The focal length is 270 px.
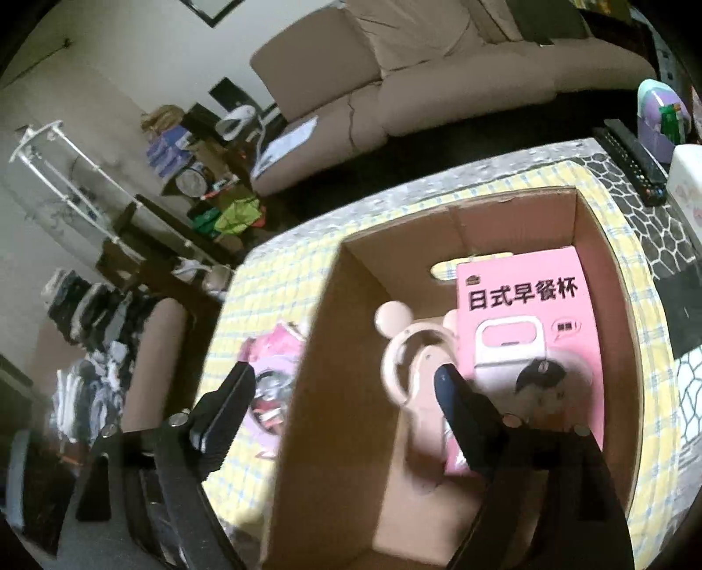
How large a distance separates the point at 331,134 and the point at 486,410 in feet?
3.178

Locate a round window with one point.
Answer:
[272,376]

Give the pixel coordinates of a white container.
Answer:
(689, 175)

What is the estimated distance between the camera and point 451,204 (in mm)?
170

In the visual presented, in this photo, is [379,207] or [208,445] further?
[379,207]

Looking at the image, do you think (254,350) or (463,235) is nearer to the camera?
(463,235)

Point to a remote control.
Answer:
[632, 162]

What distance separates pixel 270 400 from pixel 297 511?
0.513ft

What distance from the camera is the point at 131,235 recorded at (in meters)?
1.153

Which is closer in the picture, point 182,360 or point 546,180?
point 546,180

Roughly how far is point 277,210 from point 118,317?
2.836ft

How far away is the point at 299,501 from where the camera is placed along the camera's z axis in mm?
139

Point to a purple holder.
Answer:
[658,118]

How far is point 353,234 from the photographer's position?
207 mm

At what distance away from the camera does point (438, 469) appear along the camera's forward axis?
192 mm

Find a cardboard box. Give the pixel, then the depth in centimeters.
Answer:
[316,394], 17.5 centimeters

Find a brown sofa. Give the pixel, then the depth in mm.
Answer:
(438, 70), 686 mm

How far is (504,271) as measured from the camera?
0.556 feet

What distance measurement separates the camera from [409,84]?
2.411 feet

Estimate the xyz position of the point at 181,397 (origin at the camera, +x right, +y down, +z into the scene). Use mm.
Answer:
(-587, 384, 792)

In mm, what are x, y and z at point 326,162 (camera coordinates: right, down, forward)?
(-64, -460, 886)

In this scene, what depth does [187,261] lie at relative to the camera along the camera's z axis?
1.281m

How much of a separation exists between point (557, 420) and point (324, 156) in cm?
95.8
